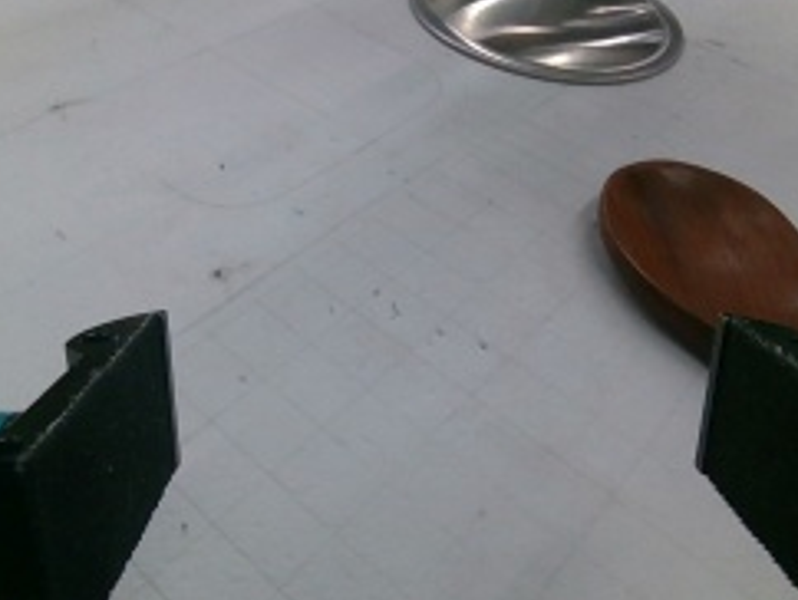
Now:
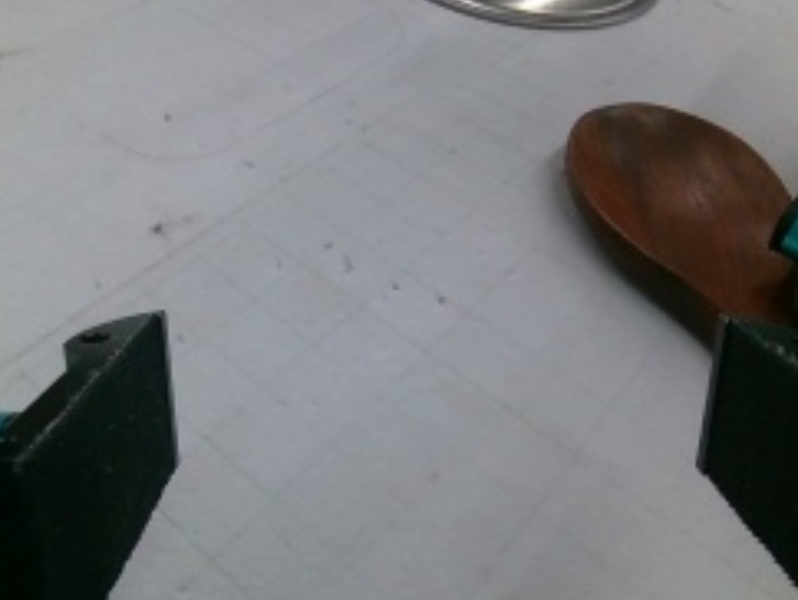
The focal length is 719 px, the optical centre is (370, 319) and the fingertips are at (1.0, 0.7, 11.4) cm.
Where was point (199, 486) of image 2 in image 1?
[265, 519]
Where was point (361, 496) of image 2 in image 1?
[414, 531]
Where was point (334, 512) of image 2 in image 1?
[390, 546]
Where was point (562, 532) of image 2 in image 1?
[601, 568]
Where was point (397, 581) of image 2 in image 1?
out of view
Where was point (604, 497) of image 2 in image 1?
[640, 536]
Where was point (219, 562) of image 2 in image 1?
[286, 590]
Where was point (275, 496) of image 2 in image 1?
[335, 530]
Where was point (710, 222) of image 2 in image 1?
[737, 275]
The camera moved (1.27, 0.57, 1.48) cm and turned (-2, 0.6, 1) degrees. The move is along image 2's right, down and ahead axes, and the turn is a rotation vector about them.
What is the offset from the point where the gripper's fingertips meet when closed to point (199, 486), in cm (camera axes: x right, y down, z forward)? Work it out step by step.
Match in image 1: (265, 519)
Lens distortion: small
With the camera's turn undone = (265, 519) rotated by (2, -0.6, -1) degrees = (262, 494)
Disparity in x = 262 - 199 = 63 px
Pixels from centre = 262 - 370 = -108 px
Depth = (focal length * move right - pixels from centre * move ahead) / disparity = (719 * 1.27 - (-108) * 1.48) / 63 = (913.13 - (-159.84)) / 63 = 1072.97 / 63 = 17.0 cm
Right of the camera = (x - centre x) * depth / focal length = (199 - 370) * 17.0 / 719 = -4.0 cm
Down from the camera = (y - centre y) * depth / focal length = (486 - 319) * 17.0 / 719 = 3.9 cm
Offset = (right, down, depth) - fingertips = (-4.0, 3.9, 17.0) - (1.0, 0.7, 11.4) = (-5.0, 3.2, 5.6) cm
Would closing now pinch that exact spot? no
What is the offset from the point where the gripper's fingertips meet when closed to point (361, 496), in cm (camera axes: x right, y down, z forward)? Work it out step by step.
Match in image 1: (414, 531)
Lens distortion: small
With the camera's turn undone = (414, 531) rotated by (2, -0.6, -1) degrees = (409, 503)
Disparity in x = 409 - 361 = 48 px
Pixels from centre = 409 - 370 = 39 px
Depth = (focal length * move right - pixels from centre * move ahead) / disparity = (719 * 1.27 - 39 * 1.48) / 48 = (913.13 - 57.72) / 48 = 855.41 / 48 = 17.8 cm
Right of the camera = (x - centre x) * depth / focal length = (361 - 370) * 17.8 / 719 = -0.2 cm
Down from the camera = (y - centre y) * depth / focal length = (496 - 319) * 17.8 / 719 = 4.4 cm
Offset = (right, down, depth) - fingertips = (-0.2, 4.4, 17.8) - (1.0, 0.7, 11.4) = (-1.2, 3.7, 6.4) cm
Would closing now pinch that exact spot? no
